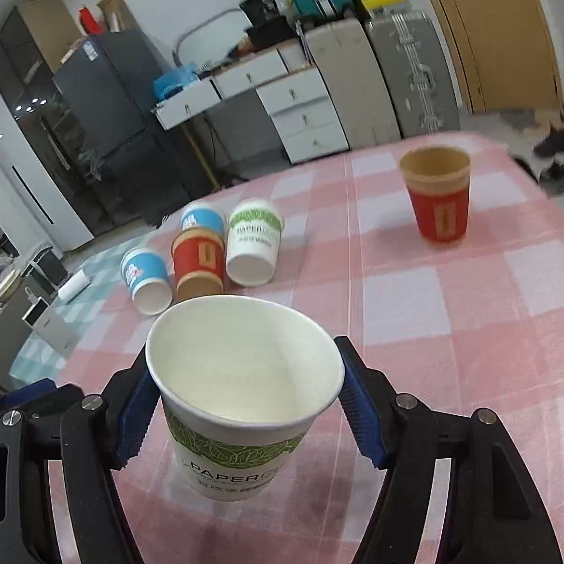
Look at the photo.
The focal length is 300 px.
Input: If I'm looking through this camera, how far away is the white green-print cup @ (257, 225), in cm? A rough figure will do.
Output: 34 centimeters
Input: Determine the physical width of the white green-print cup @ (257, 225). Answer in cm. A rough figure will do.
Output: 6 centimeters
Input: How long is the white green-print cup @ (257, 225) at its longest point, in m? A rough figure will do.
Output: 0.11 meters
